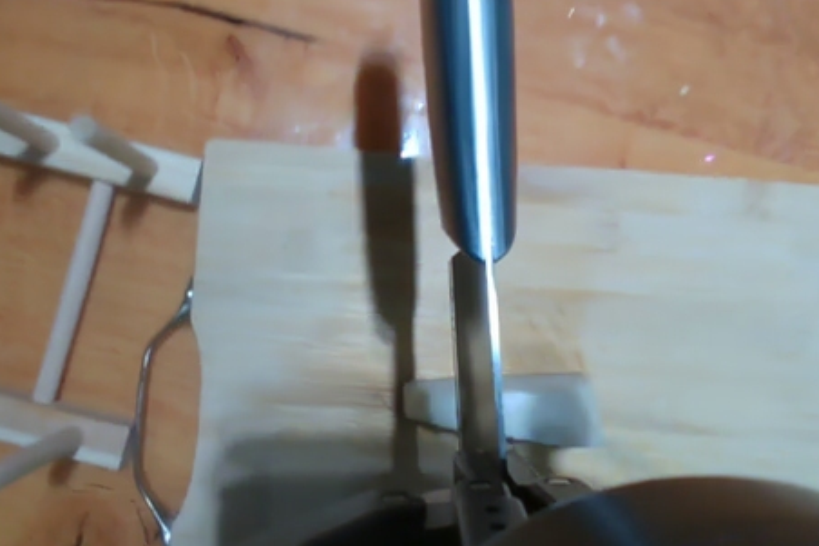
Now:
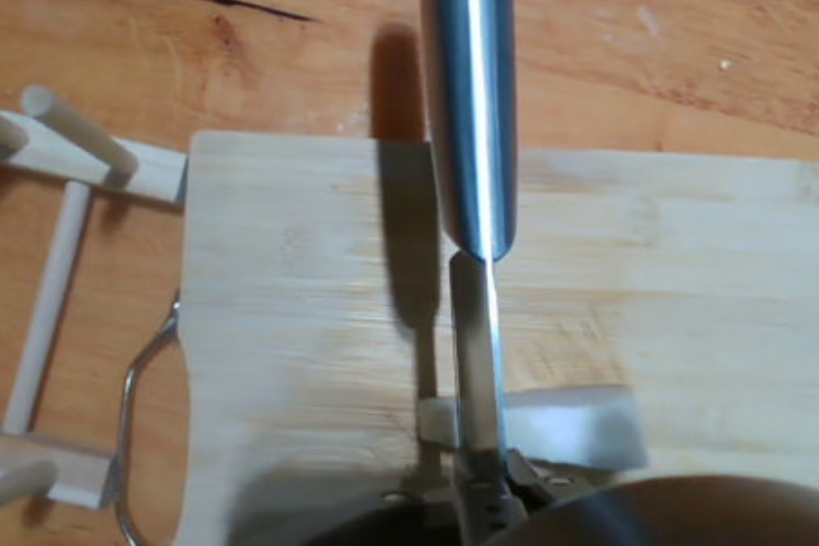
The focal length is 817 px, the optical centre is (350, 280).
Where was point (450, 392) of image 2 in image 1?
[428, 377]
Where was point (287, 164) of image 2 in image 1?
[291, 170]
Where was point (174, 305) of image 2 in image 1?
[188, 293]
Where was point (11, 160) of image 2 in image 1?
[43, 161]
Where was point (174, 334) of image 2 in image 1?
[188, 319]
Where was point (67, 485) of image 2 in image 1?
[91, 448]
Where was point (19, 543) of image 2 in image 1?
[45, 499]
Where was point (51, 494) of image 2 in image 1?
[77, 456]
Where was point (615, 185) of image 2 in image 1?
[581, 198]
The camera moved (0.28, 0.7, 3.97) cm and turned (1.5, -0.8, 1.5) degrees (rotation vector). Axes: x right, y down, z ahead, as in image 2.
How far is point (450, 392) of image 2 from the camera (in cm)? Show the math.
In image 1: (428, 377)
Lens distortion: small
With the camera's turn undone = (428, 377) rotated by (-1.5, 0.8, -1.5) degrees = (443, 397)
Disparity in x = 443 - 450 = -7 px, too small to triangulate
Depth ≈ 30.8 cm
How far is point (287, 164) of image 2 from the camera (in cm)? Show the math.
In image 1: (291, 170)
Lens distortion: small
With the camera's turn undone = (291, 170) rotated by (-1.5, 0.8, -1.5) degrees = (300, 193)
Disparity in y = 193 - 164 = 29 px
Pixels from centre = 193 - 280 = -87 px
Depth = (focal length × move down - pixels from centre × move ahead) / disparity = (817 × 0.7 - (-87) × 3.97) / 29 = (571.9 - (-345.39)) / 29 = 917.29 / 29 = 31.6 cm
